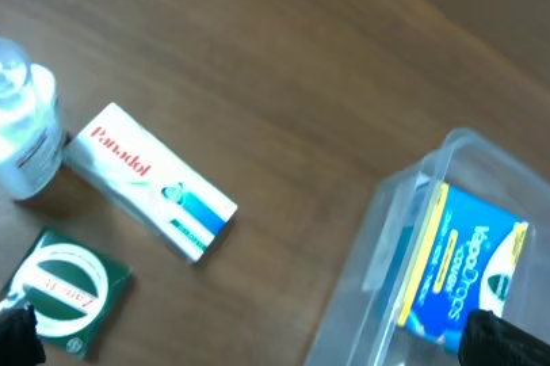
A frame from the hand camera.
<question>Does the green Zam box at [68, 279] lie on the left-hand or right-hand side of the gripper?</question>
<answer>Left, I think.</answer>
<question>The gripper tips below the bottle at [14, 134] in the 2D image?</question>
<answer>Yes.</answer>
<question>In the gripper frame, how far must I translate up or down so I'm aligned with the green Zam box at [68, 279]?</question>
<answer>The gripper should go 106 millimeters down.</answer>
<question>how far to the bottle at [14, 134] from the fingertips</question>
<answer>179 millimeters in a straight line.</answer>
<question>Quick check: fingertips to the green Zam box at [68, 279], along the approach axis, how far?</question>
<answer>Something like 147 millimeters.</answer>
